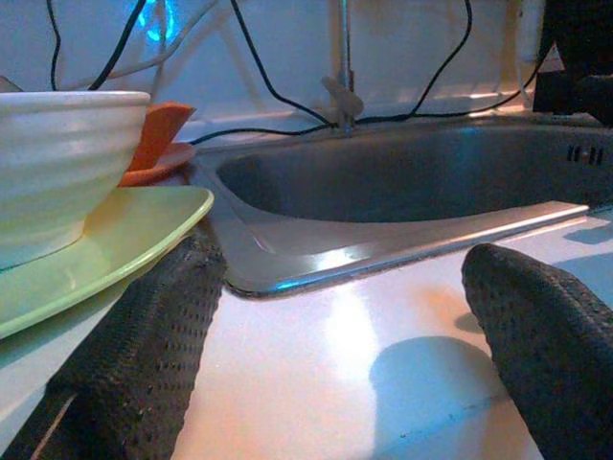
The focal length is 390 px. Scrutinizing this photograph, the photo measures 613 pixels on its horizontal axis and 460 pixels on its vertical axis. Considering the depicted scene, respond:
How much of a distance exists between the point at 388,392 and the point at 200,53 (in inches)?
21.24

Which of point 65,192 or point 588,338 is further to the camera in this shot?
point 65,192

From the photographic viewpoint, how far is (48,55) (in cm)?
44.7

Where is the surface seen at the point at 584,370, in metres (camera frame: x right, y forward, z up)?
(0.043, 0.060, -0.021)

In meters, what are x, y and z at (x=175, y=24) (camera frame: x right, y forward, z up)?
(-0.173, 0.494, 0.269)

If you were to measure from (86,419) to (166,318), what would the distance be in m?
0.019

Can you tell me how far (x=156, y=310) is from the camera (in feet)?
0.223

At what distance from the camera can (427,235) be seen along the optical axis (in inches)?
7.13

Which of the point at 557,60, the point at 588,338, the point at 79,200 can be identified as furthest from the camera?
the point at 557,60

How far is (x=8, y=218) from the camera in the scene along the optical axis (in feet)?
0.498

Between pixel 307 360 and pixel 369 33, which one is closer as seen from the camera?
pixel 307 360

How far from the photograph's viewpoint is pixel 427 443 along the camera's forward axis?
0.083 m

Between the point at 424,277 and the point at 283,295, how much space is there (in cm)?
5.4

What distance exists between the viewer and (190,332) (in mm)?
79

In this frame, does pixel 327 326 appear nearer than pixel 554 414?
No

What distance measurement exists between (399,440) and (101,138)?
153mm

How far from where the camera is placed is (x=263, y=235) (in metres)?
0.198

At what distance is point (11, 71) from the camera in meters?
0.439

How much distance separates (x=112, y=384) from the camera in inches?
2.22

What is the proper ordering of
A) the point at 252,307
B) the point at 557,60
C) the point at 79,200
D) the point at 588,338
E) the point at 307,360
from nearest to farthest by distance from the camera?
the point at 588,338
the point at 307,360
the point at 252,307
the point at 79,200
the point at 557,60

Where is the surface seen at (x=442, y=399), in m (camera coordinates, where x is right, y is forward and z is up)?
(0.031, 0.092, -0.039)

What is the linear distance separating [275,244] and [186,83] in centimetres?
43.4
